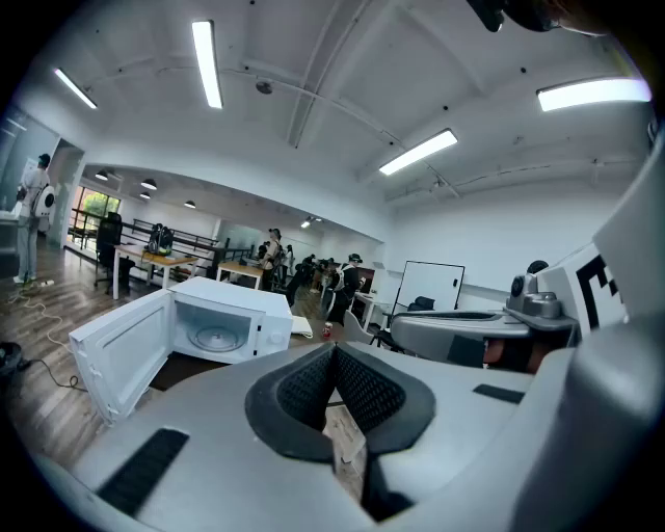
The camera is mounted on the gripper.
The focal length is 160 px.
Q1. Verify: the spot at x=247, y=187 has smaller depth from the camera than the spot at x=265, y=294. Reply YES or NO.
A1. NO

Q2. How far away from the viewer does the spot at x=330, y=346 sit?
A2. 0.10 metres

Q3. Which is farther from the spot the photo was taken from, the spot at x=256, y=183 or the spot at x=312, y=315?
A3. the spot at x=312, y=315

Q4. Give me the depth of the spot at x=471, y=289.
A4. 1.99 metres

